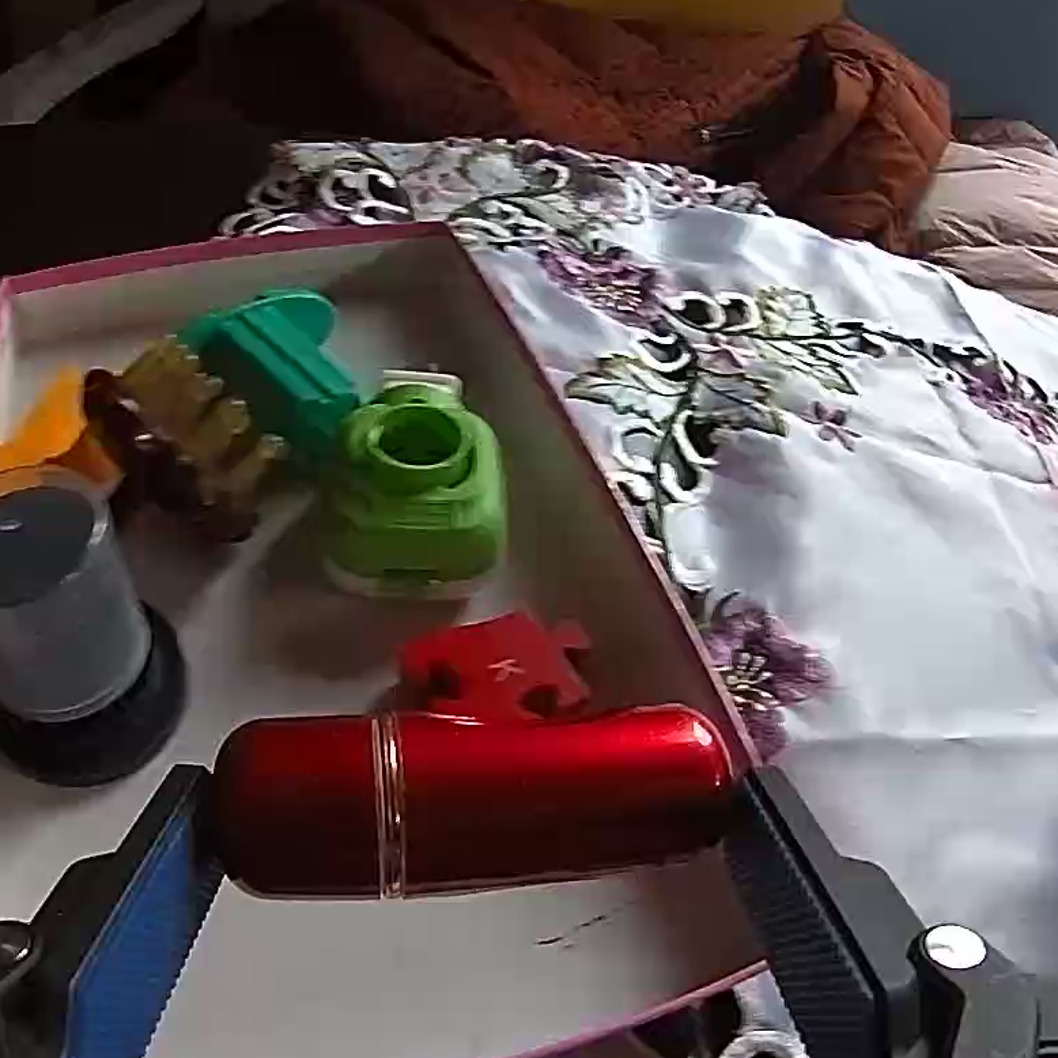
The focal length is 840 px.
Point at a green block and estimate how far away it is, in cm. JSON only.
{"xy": [411, 503], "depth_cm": 21.4}
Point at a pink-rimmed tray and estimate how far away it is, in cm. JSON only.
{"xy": [559, 506], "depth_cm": 25.4}
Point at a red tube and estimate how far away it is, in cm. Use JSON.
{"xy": [472, 803], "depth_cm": 10.4}
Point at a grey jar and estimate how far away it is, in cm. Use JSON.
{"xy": [44, 605], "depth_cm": 15.5}
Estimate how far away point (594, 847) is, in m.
0.11
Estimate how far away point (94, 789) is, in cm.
18.8
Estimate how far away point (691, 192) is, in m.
0.47
